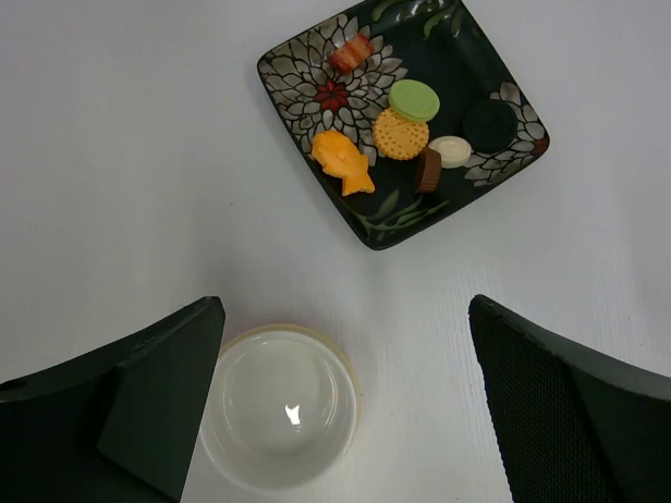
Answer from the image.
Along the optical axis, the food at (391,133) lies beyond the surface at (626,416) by 29.3 cm.
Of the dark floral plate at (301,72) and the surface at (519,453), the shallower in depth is the surface at (519,453).
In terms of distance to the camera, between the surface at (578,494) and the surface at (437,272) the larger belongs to the surface at (437,272).
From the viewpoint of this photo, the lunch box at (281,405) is 33.1 cm away.
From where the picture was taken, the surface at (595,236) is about 37.8 cm away.
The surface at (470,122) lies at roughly 36.3 cm from the camera.
